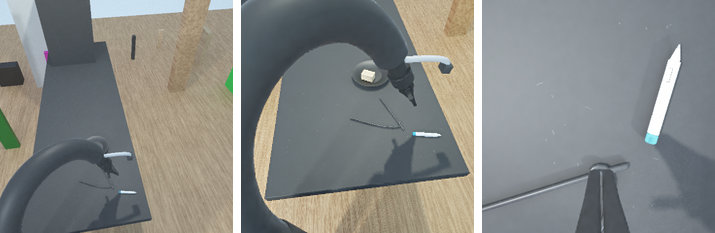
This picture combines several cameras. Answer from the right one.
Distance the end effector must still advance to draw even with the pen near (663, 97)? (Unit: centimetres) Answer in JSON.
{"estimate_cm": 9.0}
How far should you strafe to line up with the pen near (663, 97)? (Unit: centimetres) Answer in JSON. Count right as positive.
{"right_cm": 5.5}
